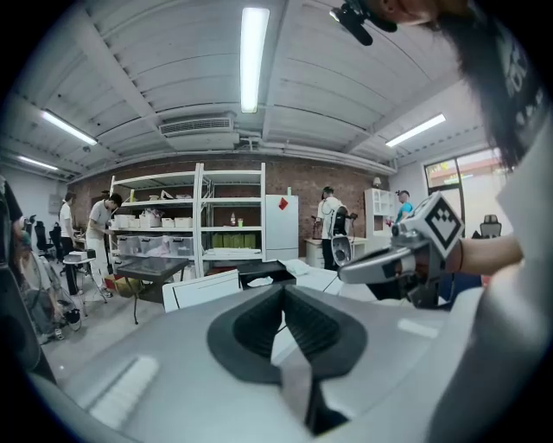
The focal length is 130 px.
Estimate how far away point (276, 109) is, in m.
1.771
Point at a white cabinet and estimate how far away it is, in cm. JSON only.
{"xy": [282, 227], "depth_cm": 204.8}
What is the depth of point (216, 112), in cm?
169.5
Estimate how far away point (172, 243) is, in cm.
163.3
